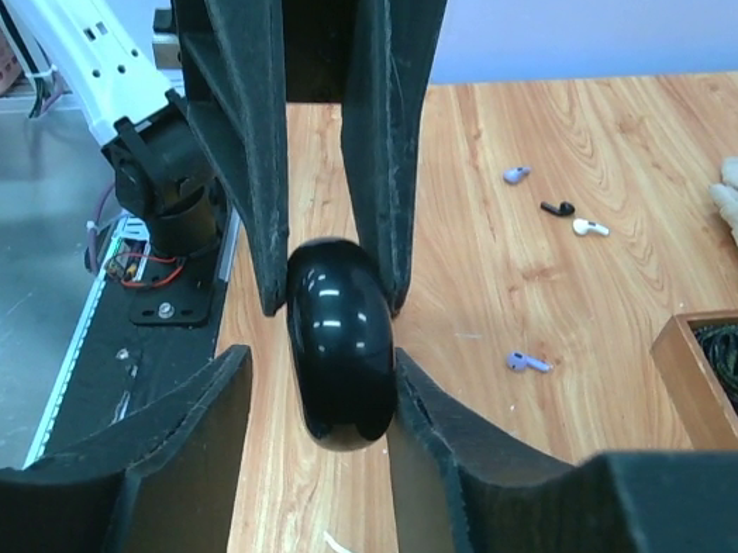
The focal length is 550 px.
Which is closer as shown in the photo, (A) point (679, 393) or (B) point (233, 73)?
(B) point (233, 73)

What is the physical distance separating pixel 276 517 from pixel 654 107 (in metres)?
0.614

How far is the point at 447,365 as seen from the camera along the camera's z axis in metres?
0.441

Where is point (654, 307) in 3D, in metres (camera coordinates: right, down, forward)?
(0.241, 0.027, 0.474)

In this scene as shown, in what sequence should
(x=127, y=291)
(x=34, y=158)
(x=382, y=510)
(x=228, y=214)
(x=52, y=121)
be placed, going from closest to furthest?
(x=382, y=510), (x=127, y=291), (x=228, y=214), (x=34, y=158), (x=52, y=121)

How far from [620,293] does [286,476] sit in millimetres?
321

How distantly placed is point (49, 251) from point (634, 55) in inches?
28.74

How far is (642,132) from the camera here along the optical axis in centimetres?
63.2

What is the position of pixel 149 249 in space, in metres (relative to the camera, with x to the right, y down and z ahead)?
(-0.213, -0.026, 0.523)

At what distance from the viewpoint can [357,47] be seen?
12.8 cm

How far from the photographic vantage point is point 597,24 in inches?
27.03

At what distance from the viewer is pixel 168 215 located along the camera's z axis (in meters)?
0.460

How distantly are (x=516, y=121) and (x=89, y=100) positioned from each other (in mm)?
461

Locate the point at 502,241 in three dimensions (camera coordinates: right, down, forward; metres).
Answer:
(0.126, -0.033, 0.529)

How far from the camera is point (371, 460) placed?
39.1 cm

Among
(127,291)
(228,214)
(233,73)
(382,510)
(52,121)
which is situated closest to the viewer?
(233,73)

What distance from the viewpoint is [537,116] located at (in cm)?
65.9

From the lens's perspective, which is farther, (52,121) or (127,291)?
(52,121)

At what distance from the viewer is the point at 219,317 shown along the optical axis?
1.561 ft

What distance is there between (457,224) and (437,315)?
0.114 metres

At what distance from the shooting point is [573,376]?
1.420ft

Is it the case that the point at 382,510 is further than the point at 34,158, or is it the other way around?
the point at 34,158

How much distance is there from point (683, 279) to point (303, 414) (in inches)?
18.83
